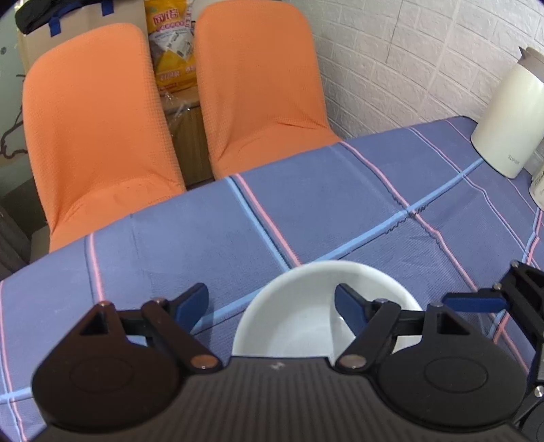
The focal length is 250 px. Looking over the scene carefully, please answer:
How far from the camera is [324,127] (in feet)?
2.503

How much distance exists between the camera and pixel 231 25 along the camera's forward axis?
477 millimetres

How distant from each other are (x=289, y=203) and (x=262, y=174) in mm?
46

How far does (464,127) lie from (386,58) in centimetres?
33.0

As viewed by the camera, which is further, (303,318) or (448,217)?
(448,217)

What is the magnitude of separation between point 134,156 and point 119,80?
18.5cm

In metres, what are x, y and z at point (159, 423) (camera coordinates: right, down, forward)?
(-0.025, 0.041, 0.036)

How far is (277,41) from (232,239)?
625mm

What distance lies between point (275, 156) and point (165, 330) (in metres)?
0.627

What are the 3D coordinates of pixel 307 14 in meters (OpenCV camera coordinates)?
(0.105, -0.825, 0.724)

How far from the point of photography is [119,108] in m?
0.424

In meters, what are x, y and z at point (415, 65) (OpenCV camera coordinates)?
(0.366, -0.434, 0.512)

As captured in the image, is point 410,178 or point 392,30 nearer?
point 410,178

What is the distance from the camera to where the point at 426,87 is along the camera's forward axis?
520 mm

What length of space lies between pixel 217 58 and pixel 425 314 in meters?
0.649

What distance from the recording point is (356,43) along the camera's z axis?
25.00 inches

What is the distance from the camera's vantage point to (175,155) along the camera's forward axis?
0.548m

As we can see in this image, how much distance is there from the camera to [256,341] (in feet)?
0.411

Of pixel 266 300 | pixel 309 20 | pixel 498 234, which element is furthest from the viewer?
pixel 309 20

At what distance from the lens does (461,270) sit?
0.683 feet

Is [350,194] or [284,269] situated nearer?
[284,269]

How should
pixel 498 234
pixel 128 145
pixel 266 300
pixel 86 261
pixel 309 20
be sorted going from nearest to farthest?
pixel 266 300, pixel 86 261, pixel 498 234, pixel 128 145, pixel 309 20

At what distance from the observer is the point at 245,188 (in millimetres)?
241
